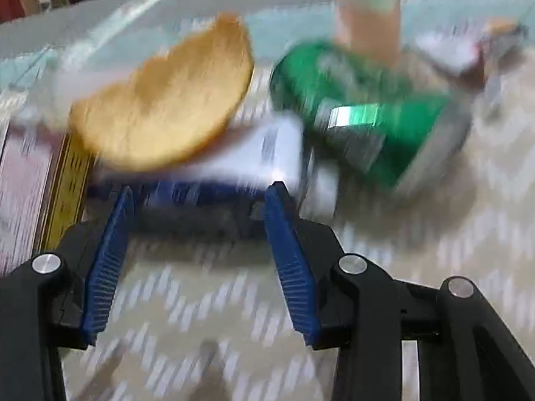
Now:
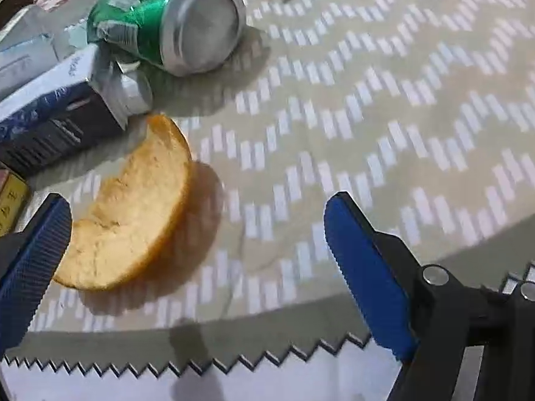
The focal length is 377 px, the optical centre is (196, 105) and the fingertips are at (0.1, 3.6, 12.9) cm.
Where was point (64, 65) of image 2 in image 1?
[253, 144]
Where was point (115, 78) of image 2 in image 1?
[312, 178]
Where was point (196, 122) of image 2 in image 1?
[388, 257]
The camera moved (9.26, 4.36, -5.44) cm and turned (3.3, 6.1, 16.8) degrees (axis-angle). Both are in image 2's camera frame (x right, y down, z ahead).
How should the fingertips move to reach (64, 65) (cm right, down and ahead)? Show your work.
Same point in image 1: (253, 144)
Lens distortion: small
Corrected for the turn = (253, 144) rotated by (-3.3, -6.1, -16.8) degrees = (225, 153)
Disparity in x = 225 - 64 = 161 px
Pixels from centre = 225 - 196 = 29 px
Depth = (focal length · move right - pixels from centre · move ahead) / disparity = (377 · 9.26 - 29 · (-5.44)) / 161 = (3491.02 - (-157.76)) / 161 = 3648.78 / 161 = 22.7 cm
Right of the camera ≈ -8.4 cm
Down from the camera ≈ -2.5 cm
From the fingertips = (right, down, depth) - fingertips = (-8.4, -2.5, 22.7) - (0.1, 3.6, 12.9) = (-8.5, -6.1, 9.8) cm
Is that point where the fingertips would close? no
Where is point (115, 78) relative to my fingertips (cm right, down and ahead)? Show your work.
Same point in image 1: (312, 178)
Lens distortion: small
Corrected for the turn = (312, 178) rotated by (-3.3, -6.1, -16.8) degrees = (290, 168)
Disparity in x = 290 - 115 = 175 px
Pixels from centre = 290 - 196 = 94 px
Depth = (focal length · move right - pixels from centre · move ahead) / disparity = (377 · 9.26 - 94 · (-5.44)) / 175 = (3491.02 - (-511.36)) / 175 = 4002.38 / 175 = 22.9 cm
Right of the camera = (x - centre x) · depth / focal length = (115 - 196) · 22.9 / 377 = -4.9 cm
Down from the camera = (y - centre y) · depth / focal length = (78 - 105) · 22.9 / 377 = -1.6 cm
From the fingertips = (right, down, depth) - fingertips = (-4.9, -1.6, 22.9) - (0.1, 3.6, 12.9) = (-5.0, -5.2, 10.0) cm
Is that point where the fingertips would close? no
